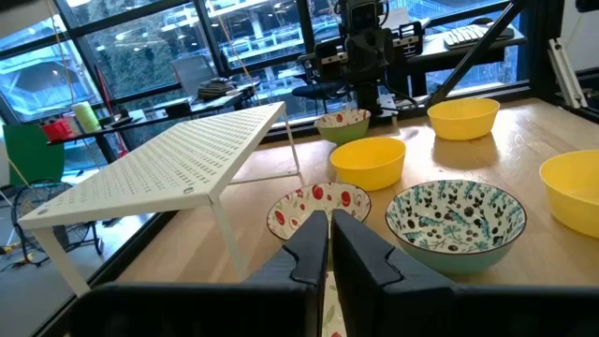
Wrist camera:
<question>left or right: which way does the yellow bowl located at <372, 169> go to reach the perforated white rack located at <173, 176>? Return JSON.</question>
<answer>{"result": "left"}</answer>
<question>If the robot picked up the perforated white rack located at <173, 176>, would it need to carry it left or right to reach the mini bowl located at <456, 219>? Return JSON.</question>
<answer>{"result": "right"}</answer>
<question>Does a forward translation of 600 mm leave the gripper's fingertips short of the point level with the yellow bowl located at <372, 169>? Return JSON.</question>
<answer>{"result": false}</answer>
